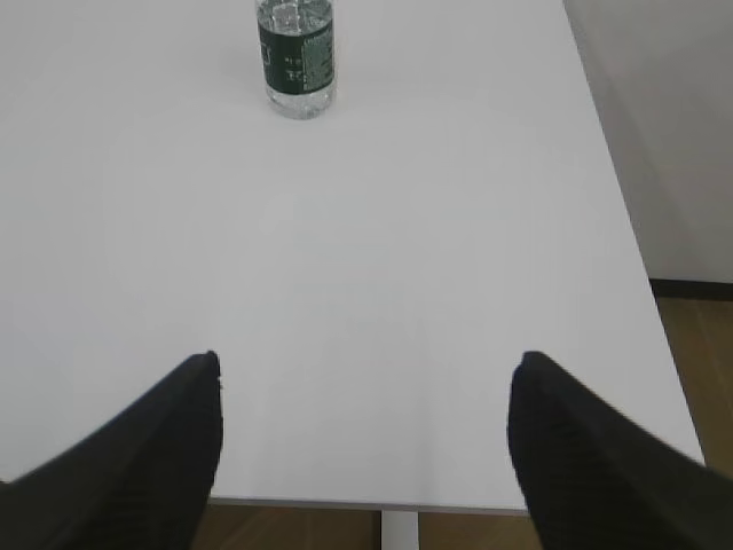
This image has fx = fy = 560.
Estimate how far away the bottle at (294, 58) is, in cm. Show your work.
Physical size ≈ 6.0 cm
Edges: (261, 60), (333, 57)
Size in pixels = √((333 − 261)² + (60 − 57)²) = 72 px
Depth = focal length × physical size ÷ size in pixels = 560 × 6.0 ÷ 72 = 46.7 cm
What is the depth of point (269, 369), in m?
0.36
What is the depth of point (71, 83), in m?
0.51
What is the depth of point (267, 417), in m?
0.35
